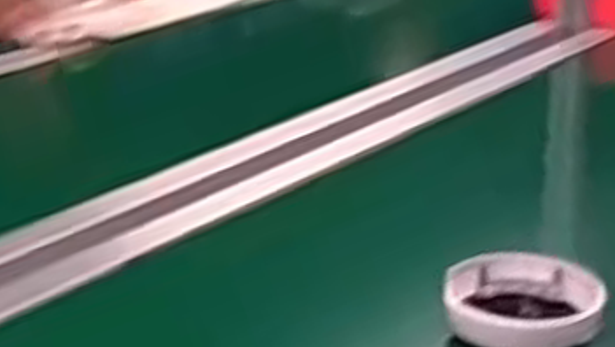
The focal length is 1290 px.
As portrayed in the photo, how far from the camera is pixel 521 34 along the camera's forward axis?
1721 millimetres

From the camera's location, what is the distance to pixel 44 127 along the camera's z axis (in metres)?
2.176

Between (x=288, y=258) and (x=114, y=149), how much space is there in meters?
1.166

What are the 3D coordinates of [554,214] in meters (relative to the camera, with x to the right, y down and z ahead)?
(0.354, 0.059, 1.837)

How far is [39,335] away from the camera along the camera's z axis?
3.482 ft

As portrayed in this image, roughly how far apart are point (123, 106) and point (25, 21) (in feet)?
1.347

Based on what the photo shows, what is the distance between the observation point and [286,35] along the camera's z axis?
223.0 centimetres

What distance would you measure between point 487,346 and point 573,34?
3.052 feet

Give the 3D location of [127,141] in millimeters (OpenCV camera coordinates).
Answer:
(-303, -54, 2190)

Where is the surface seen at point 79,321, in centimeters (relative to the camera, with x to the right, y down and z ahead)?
(-18.6, 12.1, 105.7)

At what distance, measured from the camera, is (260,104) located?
2.264m

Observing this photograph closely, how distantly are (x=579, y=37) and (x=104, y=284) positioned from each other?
928 millimetres

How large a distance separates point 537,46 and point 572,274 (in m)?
0.816

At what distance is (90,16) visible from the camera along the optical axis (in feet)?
5.897

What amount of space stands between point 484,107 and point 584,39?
16.3 centimetres

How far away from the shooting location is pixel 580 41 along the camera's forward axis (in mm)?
1753

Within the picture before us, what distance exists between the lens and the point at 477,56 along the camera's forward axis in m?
1.703

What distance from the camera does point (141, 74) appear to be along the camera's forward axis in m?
2.151
